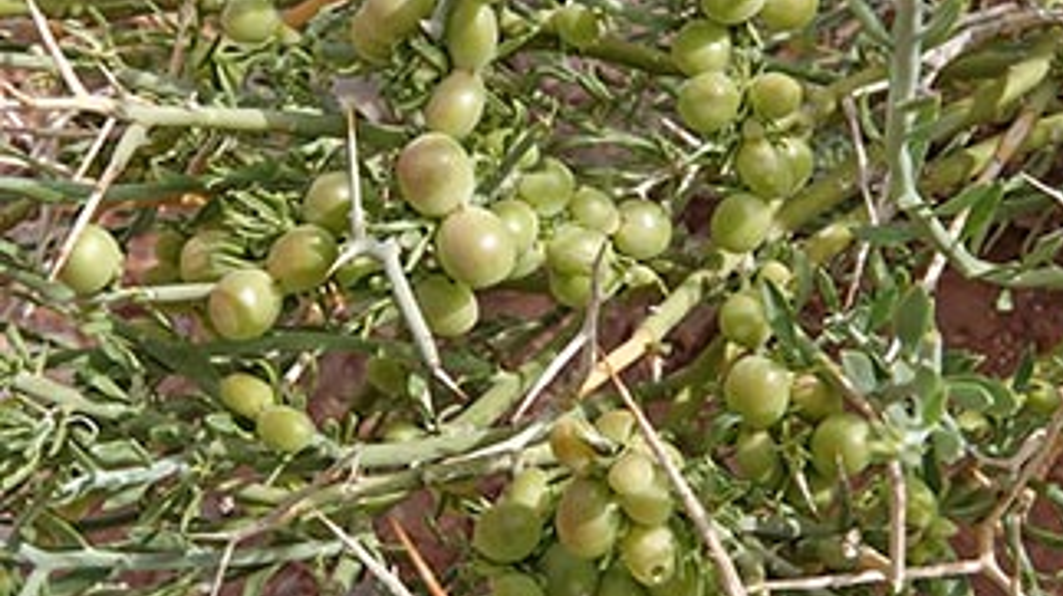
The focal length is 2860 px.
What length does the dry stick located at 389,265 have? [cm] 3.7
